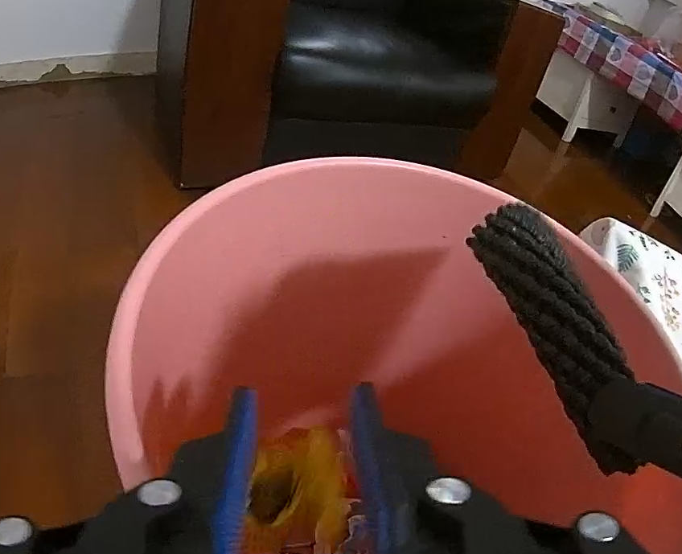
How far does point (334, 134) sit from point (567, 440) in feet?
3.108

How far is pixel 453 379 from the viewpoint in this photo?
290 mm

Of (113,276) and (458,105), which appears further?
(458,105)

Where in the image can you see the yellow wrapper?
[294, 474]

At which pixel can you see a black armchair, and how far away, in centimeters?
(375, 36), 109.4 centimeters

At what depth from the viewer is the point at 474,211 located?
0.243 m

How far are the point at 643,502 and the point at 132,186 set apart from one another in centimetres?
109.7

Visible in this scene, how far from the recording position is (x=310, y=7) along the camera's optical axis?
1.163 metres

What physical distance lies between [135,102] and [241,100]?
1.980 ft

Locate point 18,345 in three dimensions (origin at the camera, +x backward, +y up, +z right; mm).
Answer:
(-674, -112, -517)

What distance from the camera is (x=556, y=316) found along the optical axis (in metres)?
0.140

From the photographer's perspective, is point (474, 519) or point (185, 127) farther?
point (185, 127)

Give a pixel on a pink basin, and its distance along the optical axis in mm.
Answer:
(310, 169), 211 mm

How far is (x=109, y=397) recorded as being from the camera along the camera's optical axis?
11.3 centimetres

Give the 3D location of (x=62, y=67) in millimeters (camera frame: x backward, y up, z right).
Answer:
(-1357, 705, -917)

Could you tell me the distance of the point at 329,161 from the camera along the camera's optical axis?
0.218 m

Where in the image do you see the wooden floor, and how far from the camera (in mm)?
(5,229), 844 mm

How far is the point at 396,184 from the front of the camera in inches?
9.24

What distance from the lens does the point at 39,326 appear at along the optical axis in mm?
712

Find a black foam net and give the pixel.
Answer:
(552, 309)

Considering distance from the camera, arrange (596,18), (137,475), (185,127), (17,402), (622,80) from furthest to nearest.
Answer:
(596,18) → (622,80) → (185,127) → (17,402) → (137,475)

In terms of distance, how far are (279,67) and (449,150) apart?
0.522 metres
